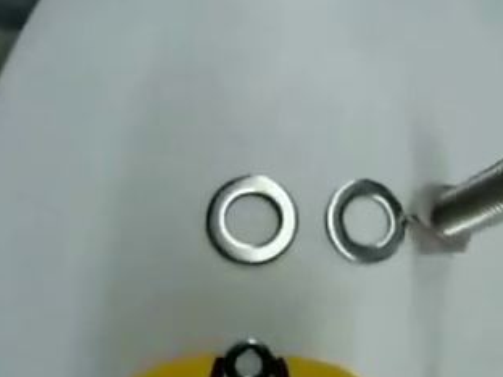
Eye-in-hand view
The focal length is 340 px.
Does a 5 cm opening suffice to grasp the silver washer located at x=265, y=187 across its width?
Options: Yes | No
Yes

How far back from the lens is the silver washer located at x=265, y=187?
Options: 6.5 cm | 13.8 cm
13.8 cm

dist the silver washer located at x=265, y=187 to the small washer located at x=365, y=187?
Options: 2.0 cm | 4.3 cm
4.3 cm

